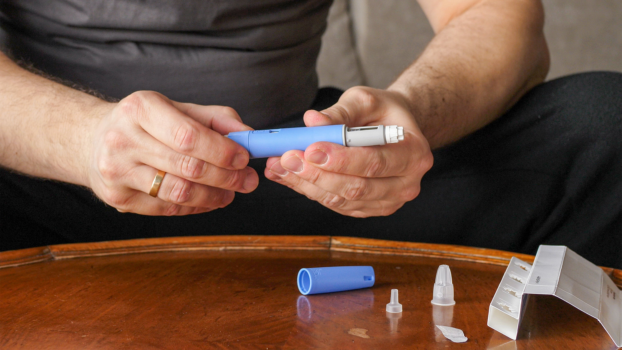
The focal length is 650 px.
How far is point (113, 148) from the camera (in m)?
0.501
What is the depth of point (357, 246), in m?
0.609
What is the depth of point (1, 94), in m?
0.606
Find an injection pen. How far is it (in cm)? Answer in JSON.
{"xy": [313, 135], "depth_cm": 48.5}
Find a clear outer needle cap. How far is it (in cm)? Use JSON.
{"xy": [443, 287], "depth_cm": 46.1}
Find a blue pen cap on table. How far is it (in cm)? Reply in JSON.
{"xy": [334, 278], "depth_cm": 48.0}
